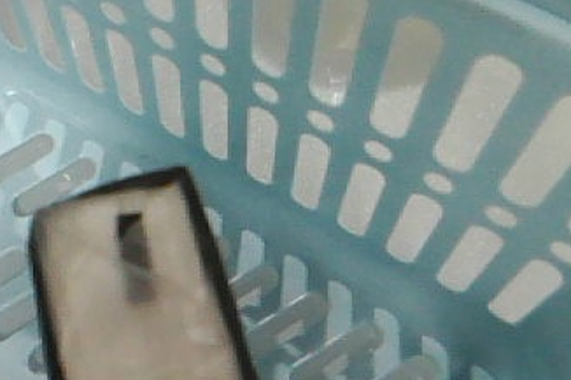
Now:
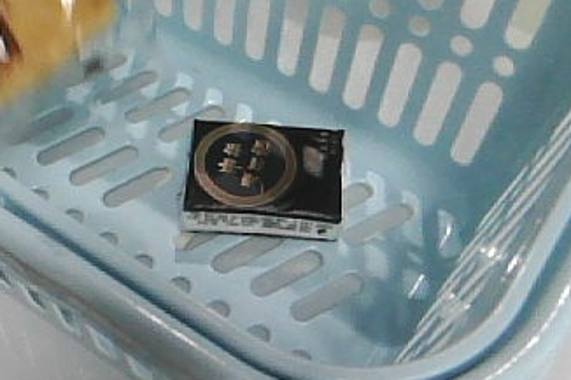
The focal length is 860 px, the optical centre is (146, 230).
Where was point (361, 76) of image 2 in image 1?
[360, 208]
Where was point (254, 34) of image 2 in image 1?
[213, 135]
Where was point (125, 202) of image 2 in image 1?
hidden
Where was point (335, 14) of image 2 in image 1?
[317, 143]
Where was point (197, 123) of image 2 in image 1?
hidden
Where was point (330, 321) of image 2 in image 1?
out of view
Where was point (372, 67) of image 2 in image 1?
[374, 203]
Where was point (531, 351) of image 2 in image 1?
out of view
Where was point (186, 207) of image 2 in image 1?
out of view
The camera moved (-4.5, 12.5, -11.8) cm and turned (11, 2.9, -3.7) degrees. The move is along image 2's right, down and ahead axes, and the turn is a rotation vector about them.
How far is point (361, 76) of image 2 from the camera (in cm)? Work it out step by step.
Same point in image 1: (360, 208)
Lens distortion: small
With the camera's turn undone = (360, 208) rotated by (-11, -2.9, 3.7) degrees = (313, 386)
Shift in y = 386 - 76 = 310 px
Pixels from centre = 386 - 230 = 156 px
Depth = (focal length * move down - pixels from centre * move ahead) / shift = (860 * 12.5 - 156 * (-11.8)) / 310 = (10750 - (-1840.8)) / 310 = 12590.8 / 310 = 40.6 cm
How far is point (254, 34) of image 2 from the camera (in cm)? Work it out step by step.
Same point in image 1: (213, 135)
Lens distortion: small
With the camera's turn undone = (213, 135) rotated by (-11, -2.9, 3.7) degrees = (170, 304)
Shift in y = 304 - 34 = 270 px
Pixels from centre = 304 - 230 = 74 px
Depth = (focal length * move down - pixels from centre * move ahead) / shift = (860 * 12.5 - 74 * (-11.8)) / 270 = (10750 - (-873.2)) / 270 = 11623.2 / 270 = 43.0 cm
